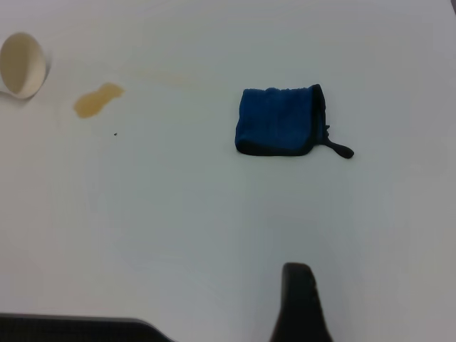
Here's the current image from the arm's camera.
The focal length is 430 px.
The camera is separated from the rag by 58.6 centimeters.
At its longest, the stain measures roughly 7.4 centimeters.
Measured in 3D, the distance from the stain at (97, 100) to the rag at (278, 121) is 26.2 centimeters.
